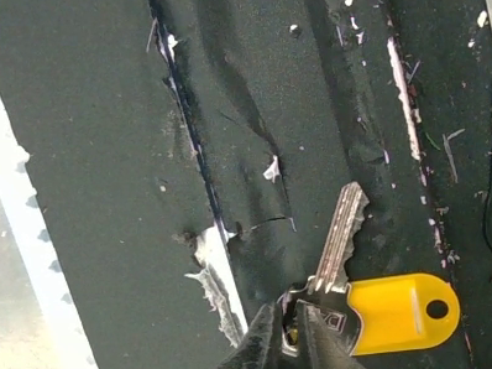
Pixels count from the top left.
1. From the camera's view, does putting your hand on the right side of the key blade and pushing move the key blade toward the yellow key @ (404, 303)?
No
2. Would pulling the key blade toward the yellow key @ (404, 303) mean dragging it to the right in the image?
Yes
